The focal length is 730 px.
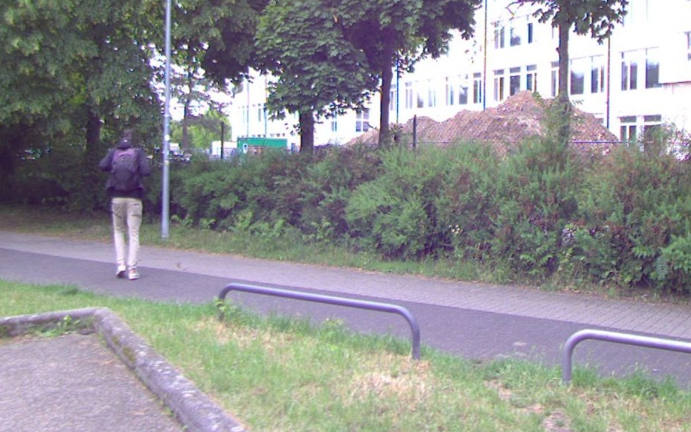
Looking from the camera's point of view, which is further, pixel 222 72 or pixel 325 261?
pixel 222 72

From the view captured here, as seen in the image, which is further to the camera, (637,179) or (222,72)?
(222,72)

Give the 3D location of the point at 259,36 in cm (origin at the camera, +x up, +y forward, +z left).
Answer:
(291, 1221, 142)

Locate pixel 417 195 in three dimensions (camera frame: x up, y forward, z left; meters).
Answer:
(0.29, 10.66, -1.06)

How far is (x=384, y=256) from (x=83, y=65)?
7.85m

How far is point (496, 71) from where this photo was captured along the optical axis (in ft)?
196

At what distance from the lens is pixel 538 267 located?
907cm

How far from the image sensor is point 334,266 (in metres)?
9.93

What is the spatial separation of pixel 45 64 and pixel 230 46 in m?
3.41

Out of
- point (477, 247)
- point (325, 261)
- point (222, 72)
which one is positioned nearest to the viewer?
point (477, 247)

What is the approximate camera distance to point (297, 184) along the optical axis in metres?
12.6

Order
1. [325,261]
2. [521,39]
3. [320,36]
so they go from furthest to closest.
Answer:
[521,39] → [320,36] → [325,261]

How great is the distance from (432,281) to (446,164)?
174 cm

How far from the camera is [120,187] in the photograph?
351 inches

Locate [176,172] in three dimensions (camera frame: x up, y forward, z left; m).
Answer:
(0.88, 15.29, 3.47)

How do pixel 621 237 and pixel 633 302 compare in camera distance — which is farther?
pixel 621 237

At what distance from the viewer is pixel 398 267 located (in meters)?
9.86

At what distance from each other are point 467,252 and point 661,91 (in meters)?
36.8

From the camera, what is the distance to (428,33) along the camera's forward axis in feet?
45.7

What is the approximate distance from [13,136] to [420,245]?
1697cm

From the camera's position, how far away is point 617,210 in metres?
8.69

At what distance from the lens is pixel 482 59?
60.2 m

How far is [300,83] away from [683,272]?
6643mm
